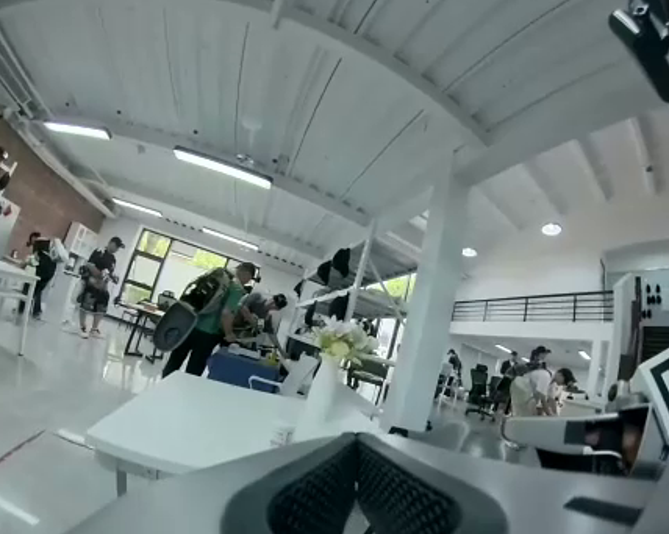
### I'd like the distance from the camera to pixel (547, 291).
about 4794 millimetres

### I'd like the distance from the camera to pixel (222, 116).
about 2297 millimetres

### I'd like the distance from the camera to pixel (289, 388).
about 1604 millimetres

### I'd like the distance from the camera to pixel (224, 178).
about 3419 millimetres

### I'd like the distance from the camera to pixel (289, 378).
about 1743 millimetres

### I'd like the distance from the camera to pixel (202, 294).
about 1926 millimetres

